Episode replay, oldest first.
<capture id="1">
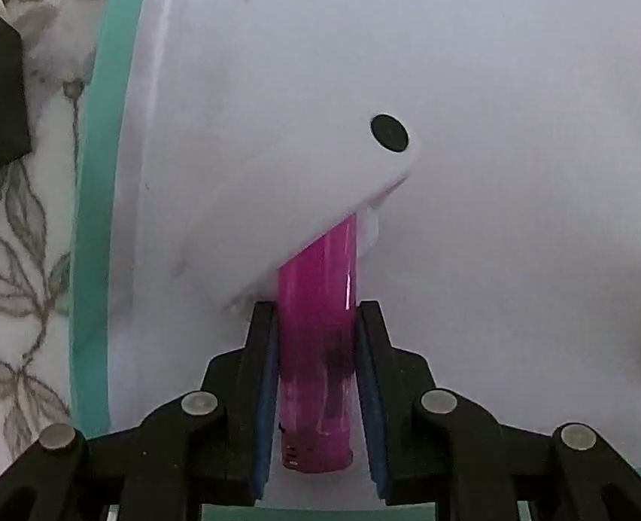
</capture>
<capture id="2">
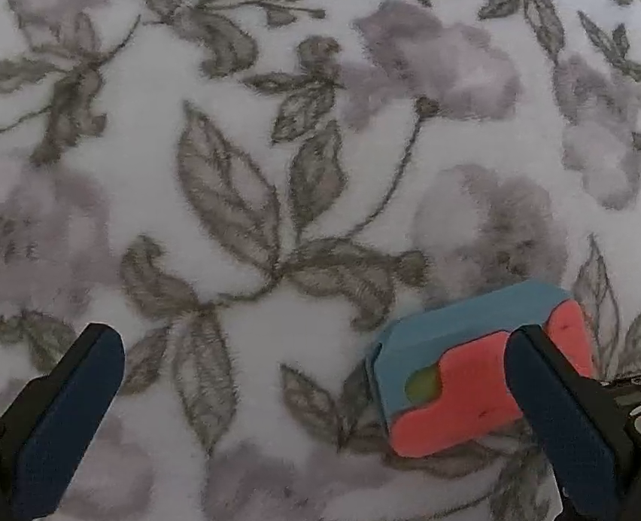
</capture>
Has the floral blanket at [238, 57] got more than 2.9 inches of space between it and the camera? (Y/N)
Y
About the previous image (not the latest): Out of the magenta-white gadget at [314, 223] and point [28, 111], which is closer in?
the magenta-white gadget at [314, 223]
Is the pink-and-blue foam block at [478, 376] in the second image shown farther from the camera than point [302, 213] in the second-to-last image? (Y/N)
Y
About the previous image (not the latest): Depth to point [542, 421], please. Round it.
~5 inches
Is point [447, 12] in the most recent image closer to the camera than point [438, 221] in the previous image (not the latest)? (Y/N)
N
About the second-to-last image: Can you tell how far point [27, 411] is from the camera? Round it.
~5 inches
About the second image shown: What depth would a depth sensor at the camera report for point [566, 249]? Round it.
~6 inches
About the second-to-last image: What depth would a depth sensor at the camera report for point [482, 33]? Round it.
~5 inches
